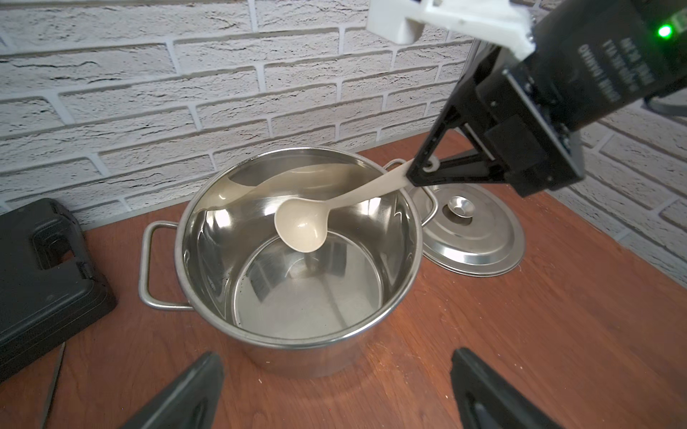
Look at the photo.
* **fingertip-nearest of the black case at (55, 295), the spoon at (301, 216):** the spoon
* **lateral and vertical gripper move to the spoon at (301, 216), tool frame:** 53 mm to the left; 65 mm down
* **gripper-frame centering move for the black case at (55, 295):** 359 mm to the left; 129 mm down
